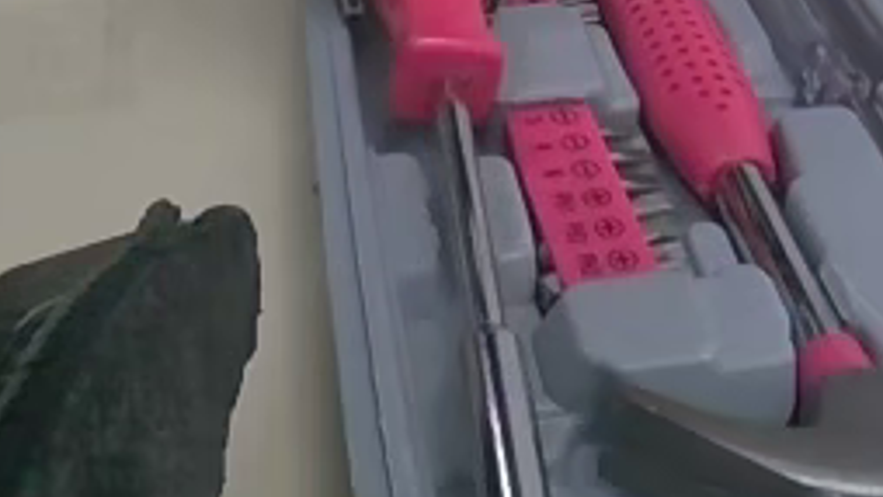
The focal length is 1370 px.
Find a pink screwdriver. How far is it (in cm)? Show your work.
Location: (697, 99)
Edge pixels: (672, 163), (762, 118)
Size in pixels = sqrt((762 - 672)**2 + (163 - 118)**2) = 101 px
Physical size ~ 1.9 cm
Depth = focal length * physical size / size in pixels = 1370 * 1.9 / 101 = 25.8 cm
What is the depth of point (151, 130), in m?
0.253
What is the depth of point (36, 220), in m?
0.231
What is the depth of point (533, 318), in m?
0.216
